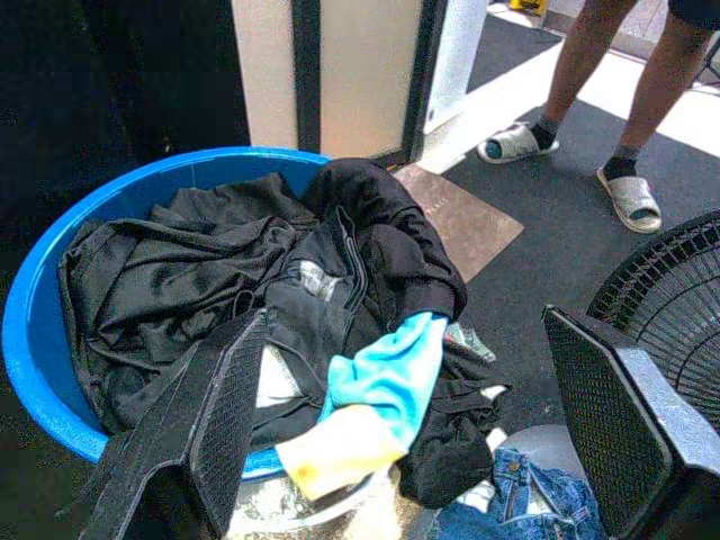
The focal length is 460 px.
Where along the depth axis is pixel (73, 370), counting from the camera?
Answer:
0.339 m.
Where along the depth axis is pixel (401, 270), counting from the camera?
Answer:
0.359 m.
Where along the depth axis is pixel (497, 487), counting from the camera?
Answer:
0.692 m.
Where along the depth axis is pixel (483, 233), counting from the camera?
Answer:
1.151 m.
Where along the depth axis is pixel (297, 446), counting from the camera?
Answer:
0.263 m.
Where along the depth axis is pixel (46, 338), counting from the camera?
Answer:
0.318 m.
